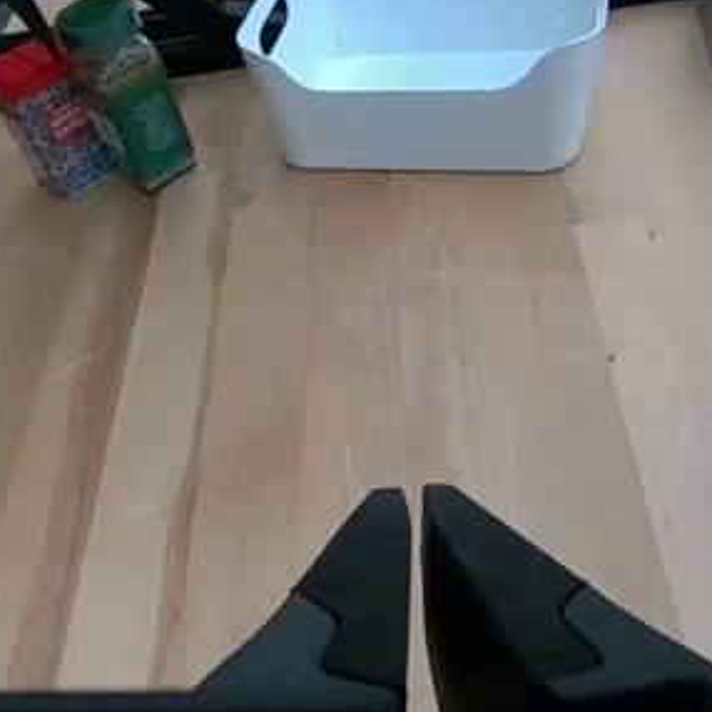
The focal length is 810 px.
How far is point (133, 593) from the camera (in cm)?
33.2
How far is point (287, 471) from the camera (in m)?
0.357
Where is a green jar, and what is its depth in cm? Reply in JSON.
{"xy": [118, 73], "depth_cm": 44.7}
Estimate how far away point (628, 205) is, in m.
0.425
